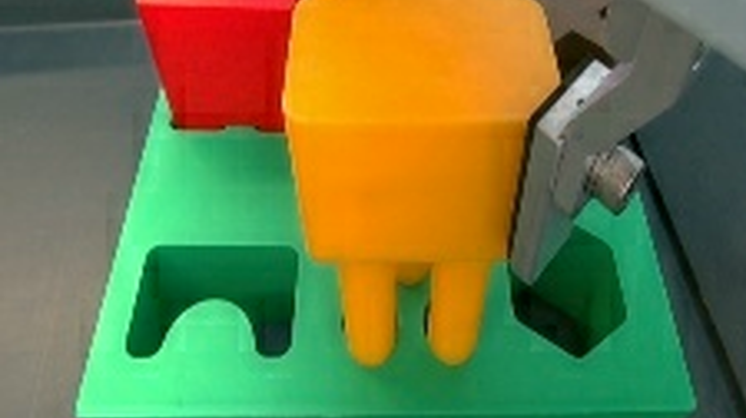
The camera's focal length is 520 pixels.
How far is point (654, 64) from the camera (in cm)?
8.3
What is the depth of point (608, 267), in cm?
23.0
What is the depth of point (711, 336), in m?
0.267
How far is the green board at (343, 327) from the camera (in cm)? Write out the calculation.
Real size ≈ 23.0 cm
Opposite edges: (111, 277), (691, 402)
Size in pixels = √((691 - 111)² + (402 - 277)²) = 593 px
Distance = focal length · real size / size in pixels = 520 · 23.0 / 593 = 20.2 cm
